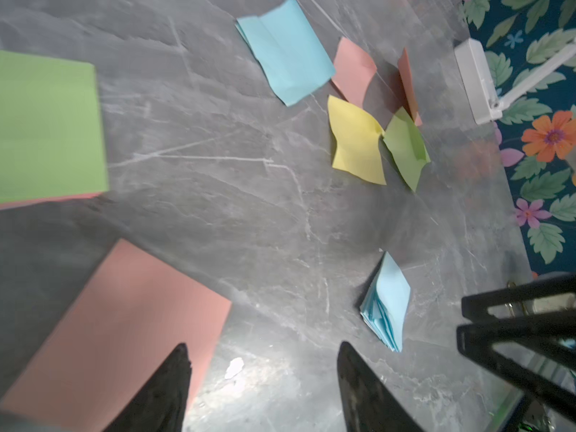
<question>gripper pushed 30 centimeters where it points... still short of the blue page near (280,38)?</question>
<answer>No</answer>
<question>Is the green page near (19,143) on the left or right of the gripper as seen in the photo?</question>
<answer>Left</answer>
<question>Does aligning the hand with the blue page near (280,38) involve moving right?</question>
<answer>Yes</answer>
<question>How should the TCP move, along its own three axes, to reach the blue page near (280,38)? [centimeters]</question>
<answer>1.2 centimeters right, 12.5 centimeters up and 20.2 centimeters forward</answer>
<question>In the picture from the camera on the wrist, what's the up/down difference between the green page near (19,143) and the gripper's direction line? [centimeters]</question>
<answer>6.6 centimeters up</answer>
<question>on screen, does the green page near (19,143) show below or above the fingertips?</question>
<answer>Above</answer>
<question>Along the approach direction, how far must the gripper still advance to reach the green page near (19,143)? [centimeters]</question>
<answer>5.8 centimeters</answer>
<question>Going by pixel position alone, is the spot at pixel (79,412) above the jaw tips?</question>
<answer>No</answer>
